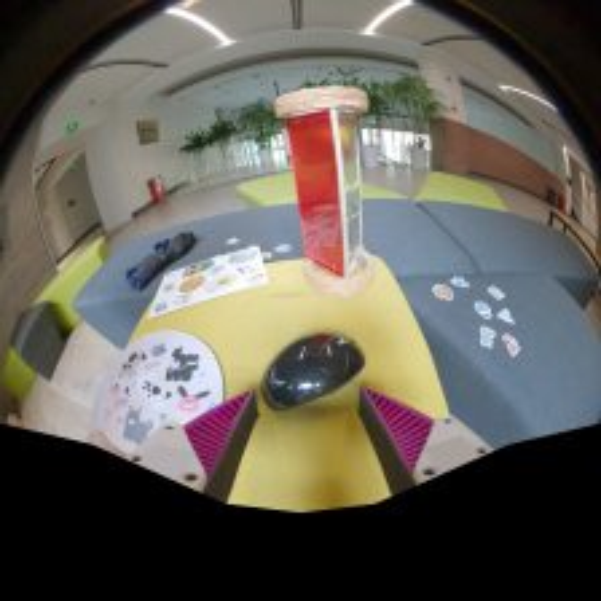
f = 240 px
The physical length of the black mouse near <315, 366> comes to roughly 4 in.
